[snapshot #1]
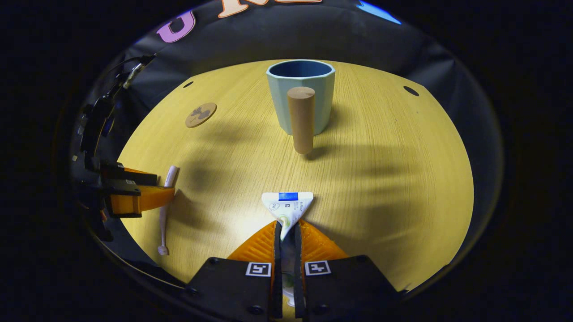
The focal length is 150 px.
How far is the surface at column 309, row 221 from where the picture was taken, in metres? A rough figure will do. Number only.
0.14
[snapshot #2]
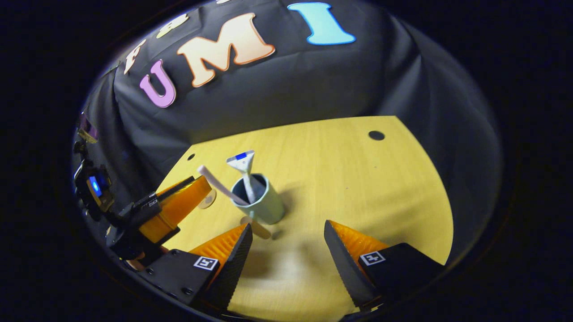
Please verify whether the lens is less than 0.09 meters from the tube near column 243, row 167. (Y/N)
N
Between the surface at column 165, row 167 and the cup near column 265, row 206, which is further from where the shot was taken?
surface at column 165, row 167
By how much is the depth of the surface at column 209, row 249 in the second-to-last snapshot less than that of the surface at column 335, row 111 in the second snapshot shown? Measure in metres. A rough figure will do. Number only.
0.38
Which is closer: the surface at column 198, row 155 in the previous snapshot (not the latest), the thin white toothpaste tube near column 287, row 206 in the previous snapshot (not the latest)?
thin white toothpaste tube near column 287, row 206 in the previous snapshot (not the latest)
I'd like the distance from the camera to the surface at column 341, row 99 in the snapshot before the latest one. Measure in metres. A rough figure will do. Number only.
0.24
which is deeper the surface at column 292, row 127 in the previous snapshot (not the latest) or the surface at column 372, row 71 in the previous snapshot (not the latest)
surface at column 372, row 71 in the previous snapshot (not the latest)
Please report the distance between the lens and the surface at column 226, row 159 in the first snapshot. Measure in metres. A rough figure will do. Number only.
0.20
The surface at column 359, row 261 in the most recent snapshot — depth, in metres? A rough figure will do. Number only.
0.06
